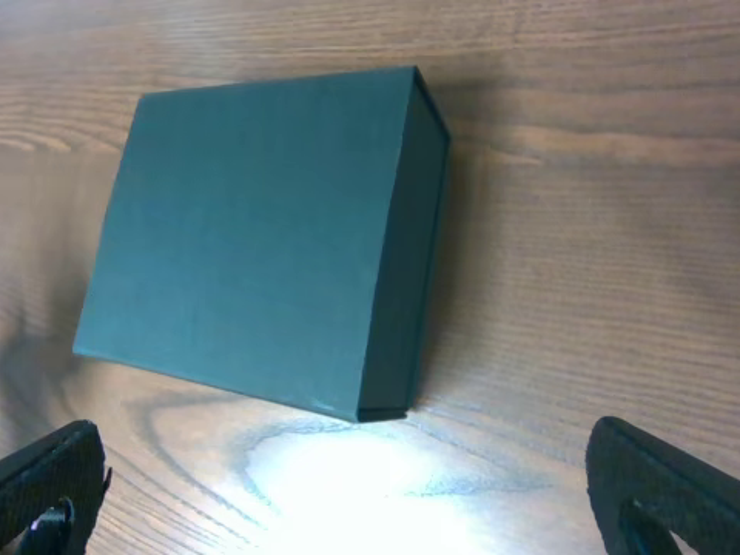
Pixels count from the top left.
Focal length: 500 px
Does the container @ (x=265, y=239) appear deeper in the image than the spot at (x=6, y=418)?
no
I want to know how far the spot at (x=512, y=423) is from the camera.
28.2 cm
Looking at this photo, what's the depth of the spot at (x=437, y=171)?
31.0 cm
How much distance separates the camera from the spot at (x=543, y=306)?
28.8 cm
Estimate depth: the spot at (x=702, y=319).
25.9 cm
